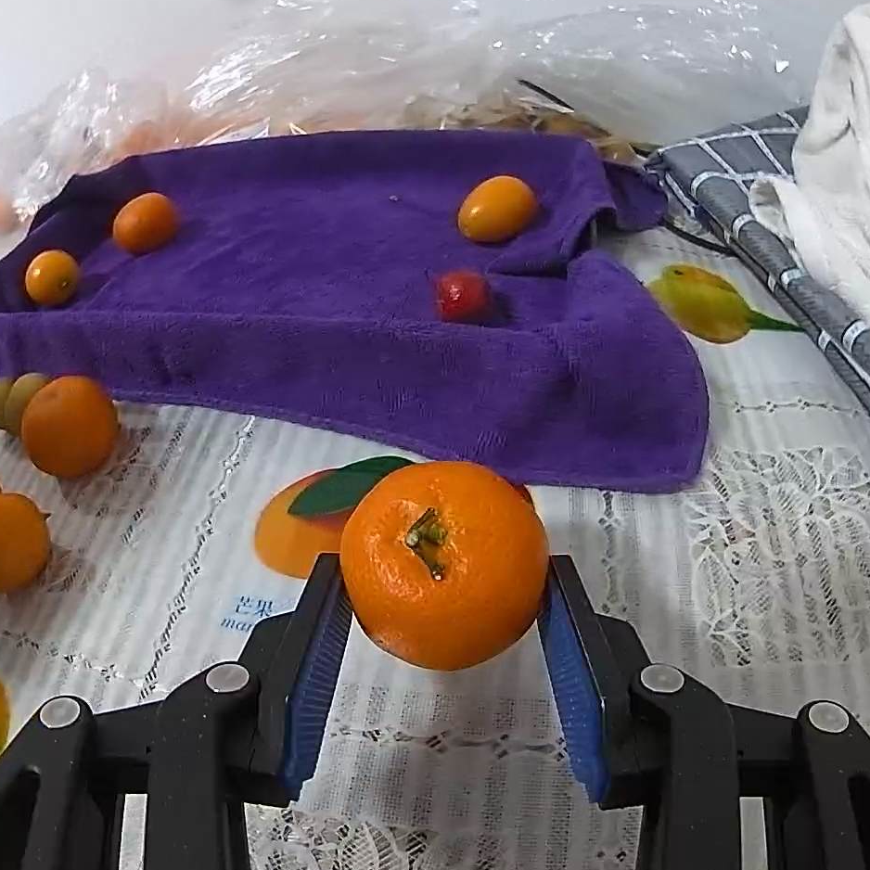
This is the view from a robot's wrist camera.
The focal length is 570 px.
Scanning the photo bottom row first and moving up, which gets encountered earlier, the tiny red fruit @ [461, 293] or the small orange fruit @ [441, 548]?
the small orange fruit

If detections are sorted by top-left-origin y in ascending order, which comes first, the tiny red fruit @ [461, 293] or the small orange fruit @ [441, 548]?
the tiny red fruit

